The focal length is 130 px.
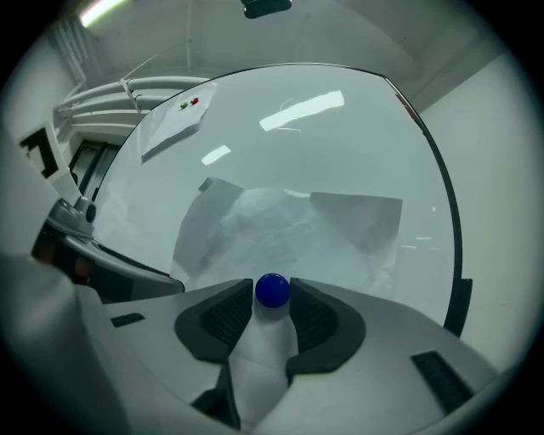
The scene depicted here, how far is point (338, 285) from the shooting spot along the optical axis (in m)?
0.094

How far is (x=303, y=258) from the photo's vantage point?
0.106m

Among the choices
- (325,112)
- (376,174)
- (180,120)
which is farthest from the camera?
(180,120)

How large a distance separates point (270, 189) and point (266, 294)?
101 millimetres

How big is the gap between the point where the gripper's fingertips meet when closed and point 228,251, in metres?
0.042

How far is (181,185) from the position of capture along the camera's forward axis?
165 mm

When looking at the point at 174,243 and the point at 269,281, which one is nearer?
the point at 269,281

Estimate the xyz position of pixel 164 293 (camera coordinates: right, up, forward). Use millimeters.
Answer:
(-85, -62, 75)

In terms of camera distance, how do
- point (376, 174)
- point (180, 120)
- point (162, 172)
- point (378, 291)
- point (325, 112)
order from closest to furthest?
point (378, 291) < point (376, 174) < point (325, 112) < point (162, 172) < point (180, 120)

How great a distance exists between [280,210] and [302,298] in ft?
0.255

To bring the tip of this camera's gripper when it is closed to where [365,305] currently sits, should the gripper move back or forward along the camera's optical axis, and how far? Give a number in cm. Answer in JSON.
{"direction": "back", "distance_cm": 5.6}

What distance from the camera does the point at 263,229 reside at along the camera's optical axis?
120 mm

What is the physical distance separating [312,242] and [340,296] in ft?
0.165

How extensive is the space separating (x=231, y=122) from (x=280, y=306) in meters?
0.269

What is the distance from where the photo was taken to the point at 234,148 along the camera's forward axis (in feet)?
0.546

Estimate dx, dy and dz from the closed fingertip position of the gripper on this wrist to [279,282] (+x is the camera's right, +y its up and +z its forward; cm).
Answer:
(1.4, -0.8, 0.3)

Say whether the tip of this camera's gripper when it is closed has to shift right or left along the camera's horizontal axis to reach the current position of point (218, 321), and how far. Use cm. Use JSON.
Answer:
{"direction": "left", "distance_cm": 2.3}

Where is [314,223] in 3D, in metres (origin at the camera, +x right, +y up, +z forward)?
(0.039, -0.007, 0.112)

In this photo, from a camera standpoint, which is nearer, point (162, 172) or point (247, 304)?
point (247, 304)

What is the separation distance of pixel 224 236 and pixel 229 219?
0.059 ft

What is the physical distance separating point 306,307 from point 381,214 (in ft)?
0.334

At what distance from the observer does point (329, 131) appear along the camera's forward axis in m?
0.148

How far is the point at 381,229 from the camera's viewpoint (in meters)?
0.095

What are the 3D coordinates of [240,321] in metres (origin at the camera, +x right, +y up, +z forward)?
(-0.024, -0.081, 0.080)

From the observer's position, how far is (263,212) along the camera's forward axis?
4.92 inches

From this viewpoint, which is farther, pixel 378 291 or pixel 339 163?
pixel 339 163

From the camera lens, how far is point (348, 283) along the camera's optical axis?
92mm
